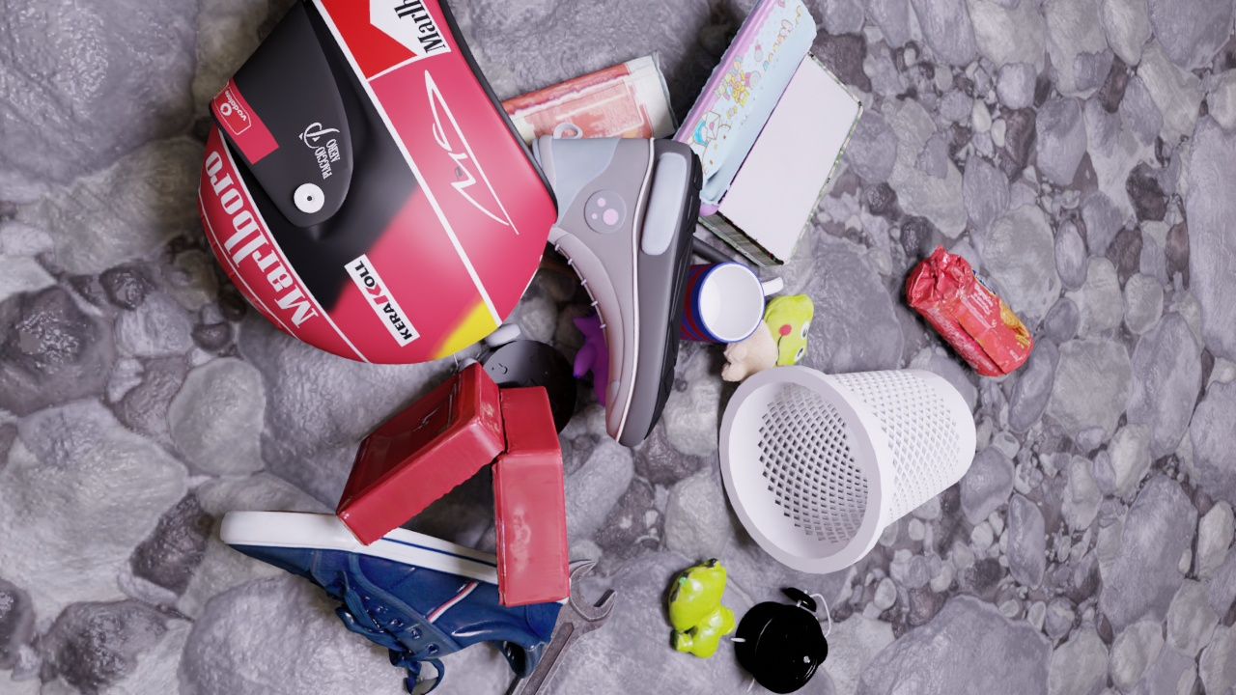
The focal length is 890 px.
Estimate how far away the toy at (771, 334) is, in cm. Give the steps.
Edge pixels: (807, 295), (725, 381)
Actual size parallel to the image plane ≈ 11.8 cm
Size in pixels = √((807 − 725)² + (381 − 295)²) = 119 px
Distance from the camera = focal length × actual size / size in pixels = 890 × 11.8 / 119 = 88.3 cm
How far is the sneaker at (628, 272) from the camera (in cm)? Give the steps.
Edge pixels: (624, 137), (624, 446)
Actual size parallel to the image plane ≈ 25.9 cm
Size in pixels = 446 − 137 = 309 px
Distance from the camera = focal length × actual size / size in pixels = 890 × 25.9 / 309 = 74.6 cm
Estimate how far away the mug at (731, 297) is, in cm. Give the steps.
Edge pixels: (685, 288), (782, 288)
Actual size parallel to the image plane ≈ 9.3 cm
Size in pixels = 782 − 685 = 97 px
Distance from the camera = focal length × actual size / size in pixels = 890 × 9.3 / 97 = 85.3 cm
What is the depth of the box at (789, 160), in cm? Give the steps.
Edge pixels: (844, 85), (736, 250)
Actual size parallel to the image plane ≈ 19.9 cm
Size in pixels = √((844 − 736)² + (250 − 85)²) = 197 px
Distance from the camera = focal length × actual size / size in pixels = 890 × 19.9 / 197 = 89.9 cm
